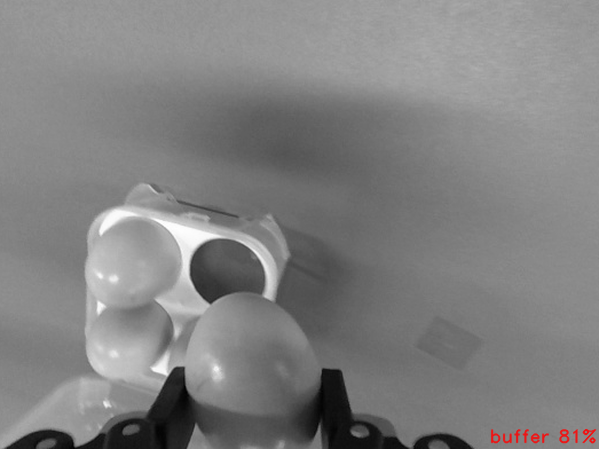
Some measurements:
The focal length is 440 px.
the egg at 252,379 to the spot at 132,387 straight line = 6.1 inches
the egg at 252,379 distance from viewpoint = 5.0 inches
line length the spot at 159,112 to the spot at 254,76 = 2.2 inches
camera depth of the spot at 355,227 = 9.4 inches
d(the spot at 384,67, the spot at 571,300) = 6.0 inches
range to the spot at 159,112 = 9.4 inches
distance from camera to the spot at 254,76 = 8.8 inches
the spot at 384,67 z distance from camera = 8.4 inches
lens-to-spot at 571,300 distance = 9.0 inches
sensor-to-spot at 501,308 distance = 9.3 inches
